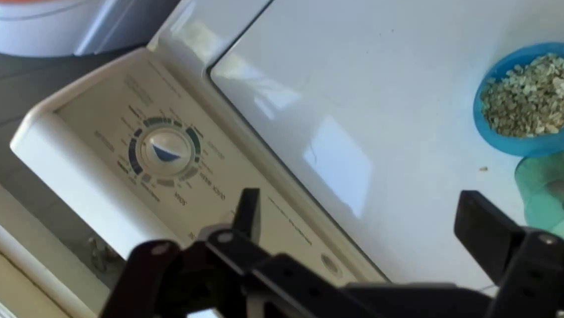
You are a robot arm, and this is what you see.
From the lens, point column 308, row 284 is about 8.7 cm away.
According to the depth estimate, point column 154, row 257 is 10.3 cm from the camera.
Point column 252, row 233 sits 12.9 cm from the camera.
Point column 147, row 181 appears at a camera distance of 46.4 cm.
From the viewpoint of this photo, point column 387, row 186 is 51.8 cm away.
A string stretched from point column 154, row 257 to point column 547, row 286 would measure 10.0 cm.
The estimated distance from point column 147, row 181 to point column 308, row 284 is 41.7 cm.
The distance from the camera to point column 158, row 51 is 52.2 cm.
